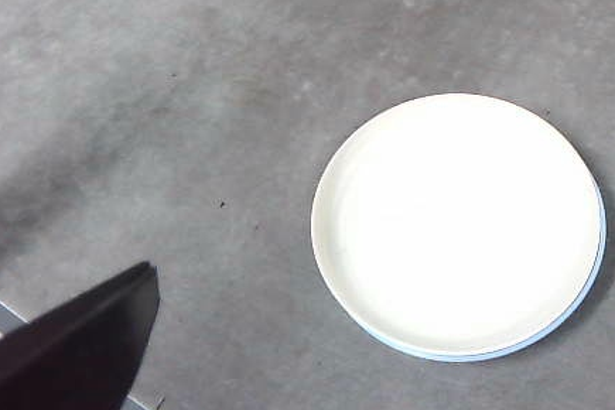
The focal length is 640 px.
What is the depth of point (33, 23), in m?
0.740
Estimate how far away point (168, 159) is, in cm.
57.1
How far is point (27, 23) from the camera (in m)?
0.742
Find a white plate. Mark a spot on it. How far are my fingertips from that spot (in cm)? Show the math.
Where the fingertips would meet: at (396, 281), depth ≈ 12.3 cm
White plate: at (460, 228), depth ≈ 46.7 cm
Ahead = object depth - fingertip depth = 46.7 - 12.3 = 34.4 cm
Right of the fingertips ≈ 4.9 cm
Down from the fingertips ≈ 4.4 cm
Straight-line distance = √(ahead² + right² + down²) = √(34.4² + 4.9² + 4.4²) = 35.0 cm
